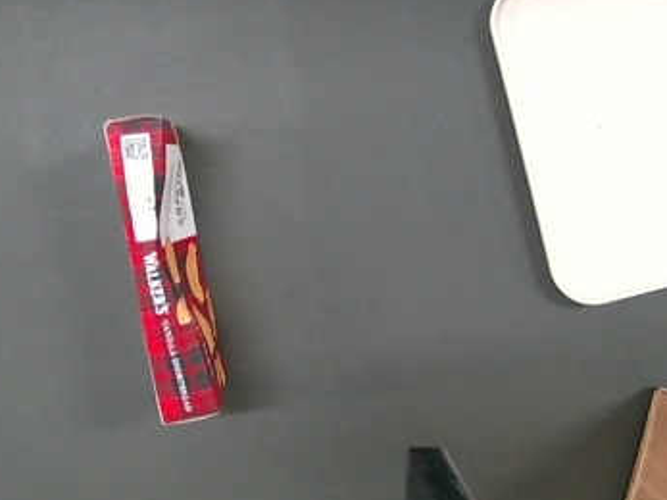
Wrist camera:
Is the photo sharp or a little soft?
The photo is a little soft, with the finer print hard to read.
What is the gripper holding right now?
Nothing
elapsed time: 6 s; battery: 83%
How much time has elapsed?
6 seconds have elapsed.
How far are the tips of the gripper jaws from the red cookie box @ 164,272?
344 mm
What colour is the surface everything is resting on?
The surface is dark grey.
